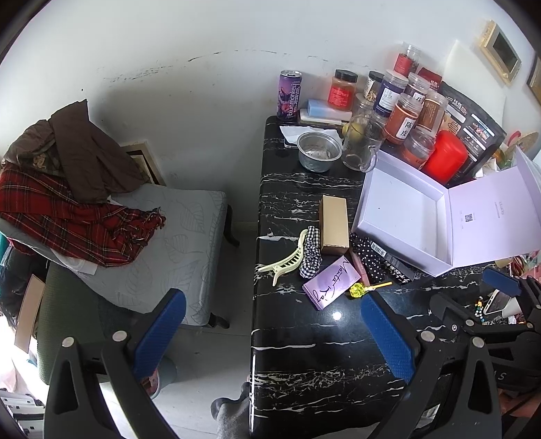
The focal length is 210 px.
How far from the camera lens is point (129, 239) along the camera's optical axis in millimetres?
606

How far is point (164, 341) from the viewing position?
0.255ft

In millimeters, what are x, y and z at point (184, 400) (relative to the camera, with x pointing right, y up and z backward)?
(-440, -911, -715)

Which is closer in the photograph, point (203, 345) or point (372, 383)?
point (372, 383)

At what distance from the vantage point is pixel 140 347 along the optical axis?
0.060 meters

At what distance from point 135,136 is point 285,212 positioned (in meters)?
0.636

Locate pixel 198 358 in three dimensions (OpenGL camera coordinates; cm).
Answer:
(-36.1, -68.3, -84.3)

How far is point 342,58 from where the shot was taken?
0.406m

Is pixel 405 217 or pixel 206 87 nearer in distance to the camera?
pixel 405 217

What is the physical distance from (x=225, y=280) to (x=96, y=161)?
82.0cm

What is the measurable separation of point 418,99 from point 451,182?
29.1cm

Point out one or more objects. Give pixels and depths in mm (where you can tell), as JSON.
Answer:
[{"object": "plaid blanket", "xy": [75, 220]}, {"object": "cushioned stool", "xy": [151, 244], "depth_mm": 640}, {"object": "purple case", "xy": [331, 284], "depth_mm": 314}]

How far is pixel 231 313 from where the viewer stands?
971 mm

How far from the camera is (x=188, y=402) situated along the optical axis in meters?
0.713

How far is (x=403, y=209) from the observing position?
41.3 cm

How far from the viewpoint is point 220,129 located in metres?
0.625

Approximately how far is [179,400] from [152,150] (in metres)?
1.183

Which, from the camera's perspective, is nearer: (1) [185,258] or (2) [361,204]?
(2) [361,204]
